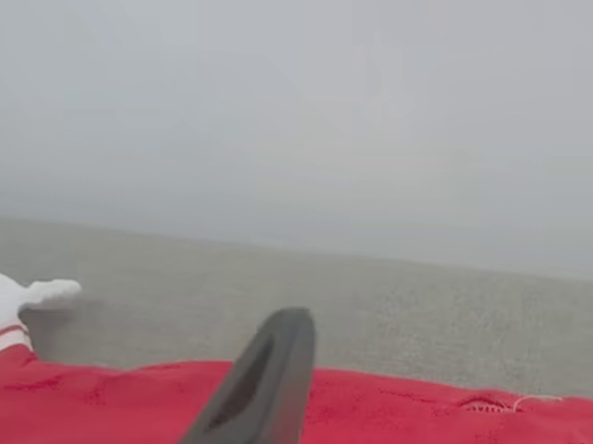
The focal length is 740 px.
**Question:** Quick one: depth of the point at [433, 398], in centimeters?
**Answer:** Looks like 31.5 centimeters.

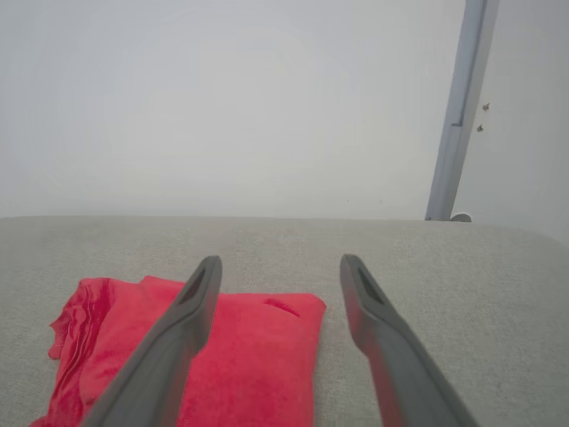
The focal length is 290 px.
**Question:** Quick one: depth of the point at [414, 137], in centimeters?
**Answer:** Looks like 56.7 centimeters.

